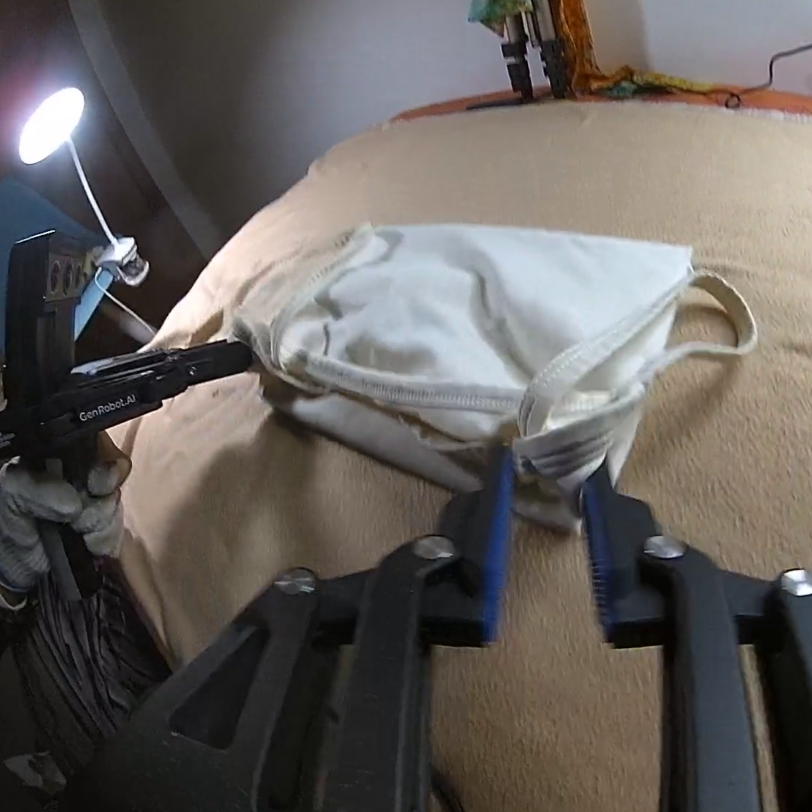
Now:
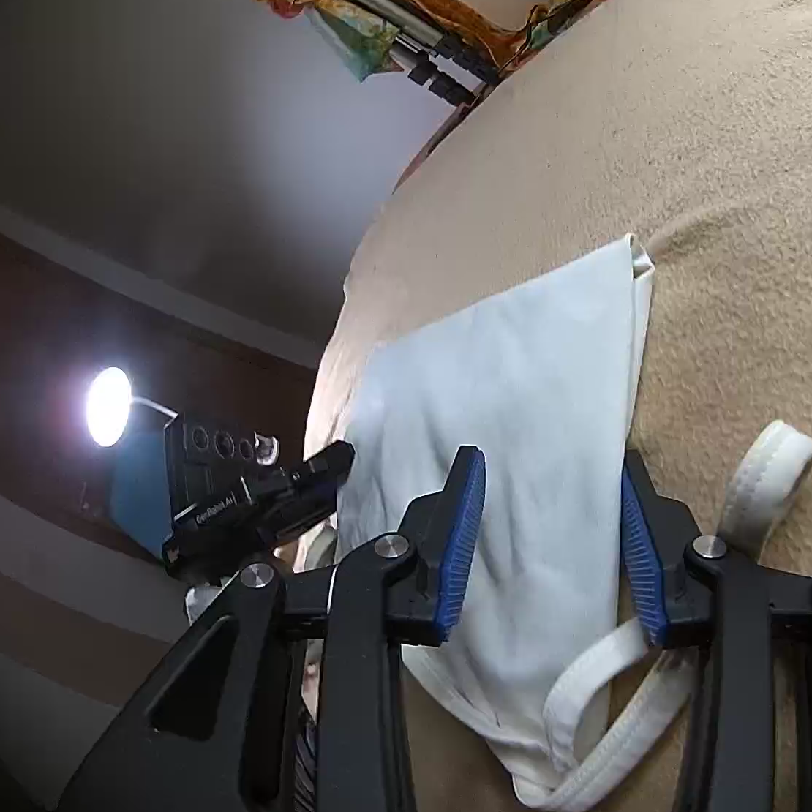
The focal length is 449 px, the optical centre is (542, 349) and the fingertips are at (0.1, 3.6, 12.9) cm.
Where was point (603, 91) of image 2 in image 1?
[673, 164]
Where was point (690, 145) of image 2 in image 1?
[729, 227]
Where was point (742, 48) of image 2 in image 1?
[779, 198]
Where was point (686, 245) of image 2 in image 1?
[714, 273]
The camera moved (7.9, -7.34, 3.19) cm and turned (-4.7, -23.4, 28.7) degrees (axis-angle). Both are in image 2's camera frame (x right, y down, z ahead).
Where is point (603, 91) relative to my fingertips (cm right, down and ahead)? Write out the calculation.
Same point in image 1: (673, 164)
Lens distortion: noticeable, but triangulation still works here
Corrected for the turn = (673, 164) rotated by (4.7, 23.4, -28.7) degrees = (761, -21)
Shift in x = 761 − 603 = 158 px
Pixels from centre = 761 − 542 = 219 px
Depth = (focal length × move right − pixels from centre × move ahead) / shift = (449 × 7.9 − 219 × 3.19) / 158 = (3547.1 − 698.61) / 158 = 2848.49 / 158 = 18.0 cm
Right of the camera ≈ 2.8 cm
Down from the camera ≈ -11.8 cm
From the fingertips = (right, down, depth) − fingertips = (2.8, -11.8, 18.0) − (0.1, 3.6, 12.9) = (2.7, -15.4, 5.1) cm
If I closed now, would that point be between the fingertips? no
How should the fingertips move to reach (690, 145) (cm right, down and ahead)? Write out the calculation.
Same point in image 1: (729, 227)
Lens distortion: noticeable, but triangulation still works here
Corrected for the turn = (729, 227) rotated by (4.7, 23.4, -28.7) degrees = (876, -8)
Shift in x = 876 − 690 = 186 px
Pixels from centre = 876 − 542 = 334 px
Depth = (focal length × move right − pixels from centre × move ahead) / shift = (449 × 7.9 − 334 × 3.19) / 186 = (3547.1 − 1065.46) / 186 = 2481.64 / 186 = 13.3 cm
Right of the camera ≈ 4.9 cm
Down from the camera ≈ -6.8 cm
From the fingertips = (right, down, depth) − fingertips = (4.9, -6.8, 13.3) − (0.1, 3.6, 12.9) = (4.8, -10.4, 0.4) cm
If I closed now, would that point be between the fingertips? no
